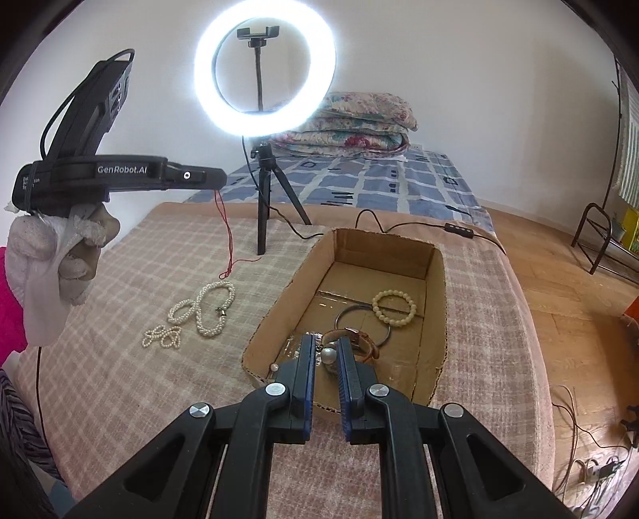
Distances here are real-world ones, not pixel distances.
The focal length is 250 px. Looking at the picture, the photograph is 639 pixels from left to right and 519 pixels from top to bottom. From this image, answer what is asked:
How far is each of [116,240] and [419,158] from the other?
1.34 meters

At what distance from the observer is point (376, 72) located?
3.470 ft

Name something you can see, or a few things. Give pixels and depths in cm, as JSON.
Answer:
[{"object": "tripod", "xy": [266, 200], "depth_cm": 42.7}, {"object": "pearl", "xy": [328, 355], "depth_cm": 12.8}, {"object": "checked blanket", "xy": [120, 359], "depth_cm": 25.9}]

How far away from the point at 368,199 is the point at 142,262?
1.953 ft

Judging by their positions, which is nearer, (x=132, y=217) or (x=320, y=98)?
(x=320, y=98)

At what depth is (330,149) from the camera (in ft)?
3.41

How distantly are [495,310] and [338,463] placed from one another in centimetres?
29.7

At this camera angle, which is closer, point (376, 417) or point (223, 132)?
point (376, 417)

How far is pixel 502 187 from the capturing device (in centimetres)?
123.4

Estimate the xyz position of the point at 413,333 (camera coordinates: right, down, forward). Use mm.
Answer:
(114, 69, 285)

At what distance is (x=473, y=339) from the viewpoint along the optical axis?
0.876ft

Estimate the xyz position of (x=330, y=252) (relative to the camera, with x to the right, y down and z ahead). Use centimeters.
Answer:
(1.4, -3.9, 38.0)

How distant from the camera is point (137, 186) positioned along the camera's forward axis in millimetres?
106

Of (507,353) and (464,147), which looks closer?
(507,353)

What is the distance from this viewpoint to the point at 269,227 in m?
0.51

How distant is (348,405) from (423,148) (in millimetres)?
1614

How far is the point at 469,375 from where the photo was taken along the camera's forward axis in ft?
0.76

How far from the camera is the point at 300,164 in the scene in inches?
37.93
